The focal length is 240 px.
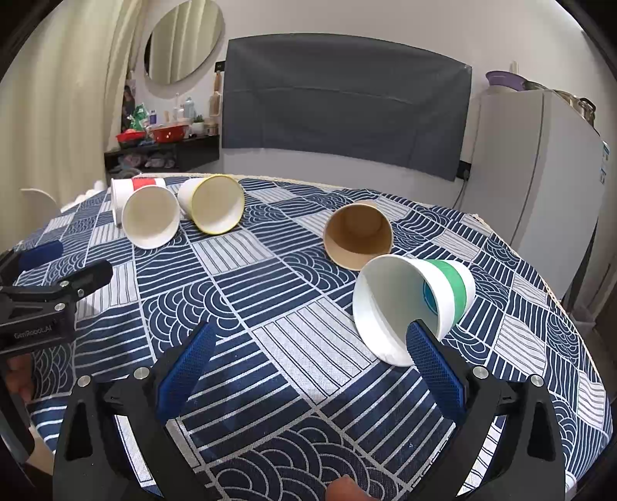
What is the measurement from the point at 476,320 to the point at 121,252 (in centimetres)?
40.1

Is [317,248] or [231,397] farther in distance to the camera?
[317,248]

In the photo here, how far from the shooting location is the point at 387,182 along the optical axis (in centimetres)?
100.3

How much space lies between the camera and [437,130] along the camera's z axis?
827mm

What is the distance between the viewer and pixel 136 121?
946 mm

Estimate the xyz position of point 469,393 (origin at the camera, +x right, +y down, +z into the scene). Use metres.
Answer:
(0.055, 0.047, 0.057)

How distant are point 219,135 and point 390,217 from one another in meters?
1.035

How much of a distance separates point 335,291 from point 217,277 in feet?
0.361

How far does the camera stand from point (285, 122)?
954 millimetres

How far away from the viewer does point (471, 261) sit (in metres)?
0.284

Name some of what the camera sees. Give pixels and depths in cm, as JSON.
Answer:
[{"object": "green-banded cup", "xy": [409, 305], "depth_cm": 17.7}, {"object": "brown cup", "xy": [359, 241], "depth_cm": 27.0}]

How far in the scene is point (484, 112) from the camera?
69.1cm

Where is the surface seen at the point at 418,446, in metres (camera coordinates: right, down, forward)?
(0.064, 0.110, 0.092)

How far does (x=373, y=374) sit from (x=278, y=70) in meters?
1.168

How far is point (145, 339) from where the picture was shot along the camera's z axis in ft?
0.450

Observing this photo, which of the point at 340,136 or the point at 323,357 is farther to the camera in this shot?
the point at 340,136

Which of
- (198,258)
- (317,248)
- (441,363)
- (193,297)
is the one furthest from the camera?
(317,248)

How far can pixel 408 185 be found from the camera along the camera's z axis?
0.988m
